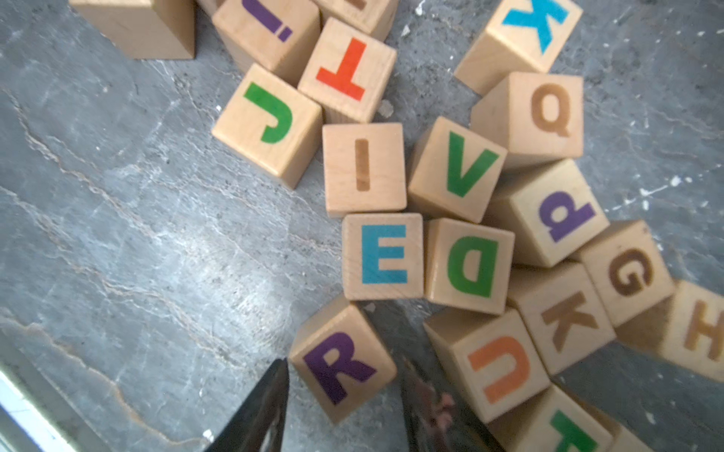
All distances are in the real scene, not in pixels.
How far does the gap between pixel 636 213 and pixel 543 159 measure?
0.257 ft

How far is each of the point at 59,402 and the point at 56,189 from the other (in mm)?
90

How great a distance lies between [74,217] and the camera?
11.7cm

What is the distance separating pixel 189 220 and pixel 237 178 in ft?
0.095

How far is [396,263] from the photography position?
0.093 meters

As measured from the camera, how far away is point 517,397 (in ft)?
0.305

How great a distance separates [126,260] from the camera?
11.7 cm

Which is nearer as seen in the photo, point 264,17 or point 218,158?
point 264,17

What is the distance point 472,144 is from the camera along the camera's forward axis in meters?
0.096

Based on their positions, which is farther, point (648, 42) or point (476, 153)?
point (648, 42)

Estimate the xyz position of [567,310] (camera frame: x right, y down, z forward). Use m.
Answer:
(0.082, 0.030, 0.095)

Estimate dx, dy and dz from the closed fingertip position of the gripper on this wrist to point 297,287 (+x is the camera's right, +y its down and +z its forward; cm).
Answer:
(-2.5, -2.4, 2.5)

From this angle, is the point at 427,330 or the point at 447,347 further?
the point at 427,330

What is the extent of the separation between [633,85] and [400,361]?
179mm

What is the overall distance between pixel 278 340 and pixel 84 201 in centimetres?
10.8

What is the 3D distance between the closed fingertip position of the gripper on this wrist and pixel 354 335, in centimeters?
1.5

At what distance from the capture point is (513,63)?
103mm

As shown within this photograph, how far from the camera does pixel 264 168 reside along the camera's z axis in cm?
9.2

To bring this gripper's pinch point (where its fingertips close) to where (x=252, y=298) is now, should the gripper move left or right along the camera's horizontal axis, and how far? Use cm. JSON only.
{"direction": "left", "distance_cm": 4.6}

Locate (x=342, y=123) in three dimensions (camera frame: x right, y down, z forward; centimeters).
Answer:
(-0.3, -3.9, 10.3)

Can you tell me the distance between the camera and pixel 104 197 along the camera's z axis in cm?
11.7

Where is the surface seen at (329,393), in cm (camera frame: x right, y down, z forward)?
(-0.7, 5.5, 9.0)

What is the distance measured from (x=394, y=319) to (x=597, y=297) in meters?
0.079

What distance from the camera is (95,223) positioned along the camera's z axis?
0.383 ft

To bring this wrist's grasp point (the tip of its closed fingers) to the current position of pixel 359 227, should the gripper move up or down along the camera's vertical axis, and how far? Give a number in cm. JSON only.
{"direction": "up", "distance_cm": 5.0}
